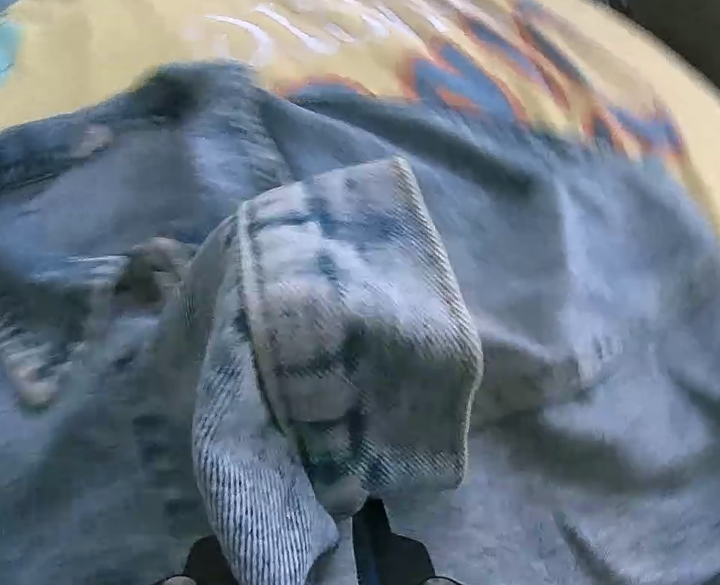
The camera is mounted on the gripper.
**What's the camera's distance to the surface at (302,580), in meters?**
roughly 0.074 m

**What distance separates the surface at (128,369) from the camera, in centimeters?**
roughly 12.9 cm

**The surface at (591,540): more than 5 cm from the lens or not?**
yes

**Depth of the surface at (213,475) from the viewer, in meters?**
roughly 0.073 m

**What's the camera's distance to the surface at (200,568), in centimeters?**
roughly 7.3 cm

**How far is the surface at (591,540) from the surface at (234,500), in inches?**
roughly 4.4 in

